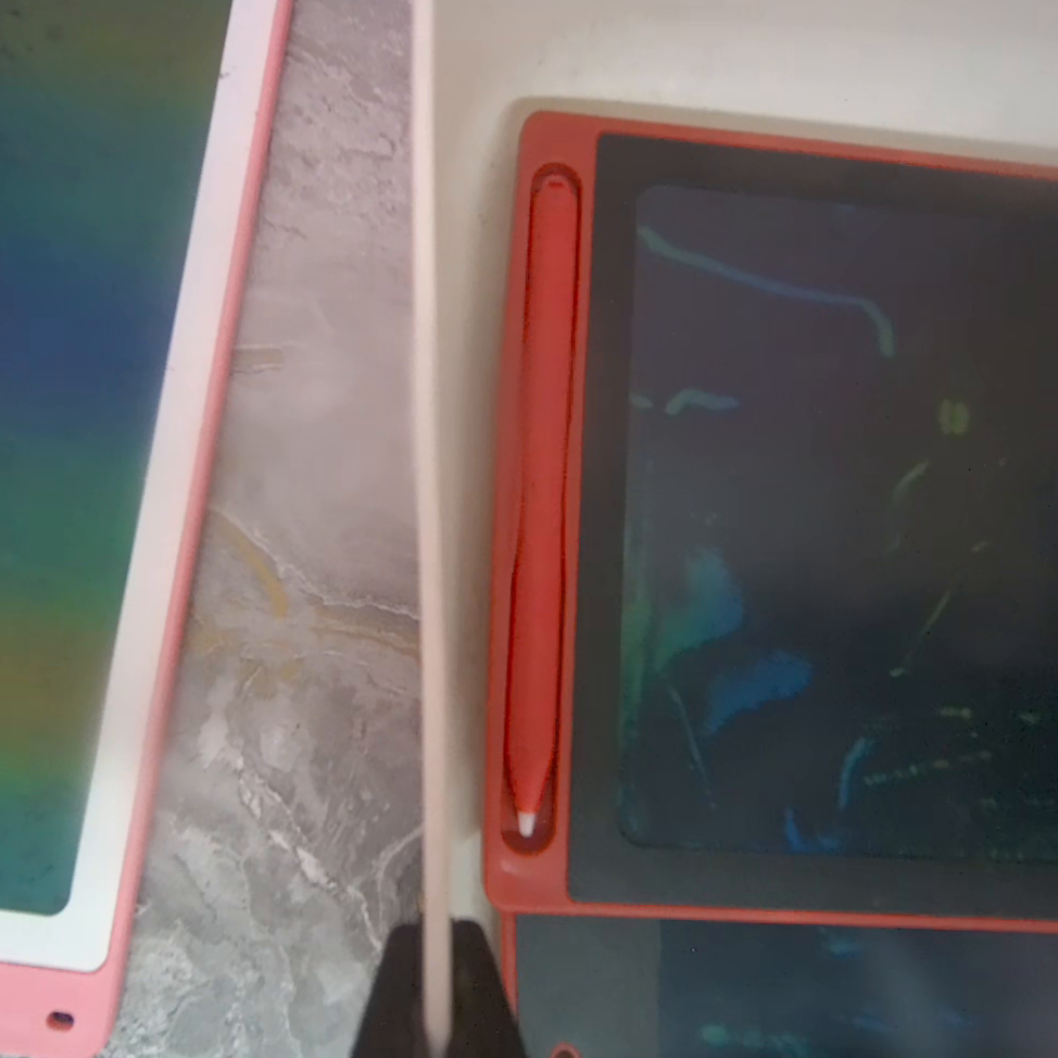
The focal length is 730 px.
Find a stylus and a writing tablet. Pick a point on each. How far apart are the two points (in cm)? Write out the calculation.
Stylus: pixel (551, 215), depth ≈ 14.3 cm
Writing tablet: pixel (993, 600), depth ≈ 14.9 cm
Gap across the image ≈ 11.5 cm
Depth gap = 14.9 - 14.3 = 0.6 cm
Straight-line distance = sqrt(gap across the image^2 + depth gap^2) = sqrt(11.5^2 + 0.6^2) = 11.5 cm
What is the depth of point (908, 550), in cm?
14.8
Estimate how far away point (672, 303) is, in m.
0.143
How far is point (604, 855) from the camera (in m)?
0.136
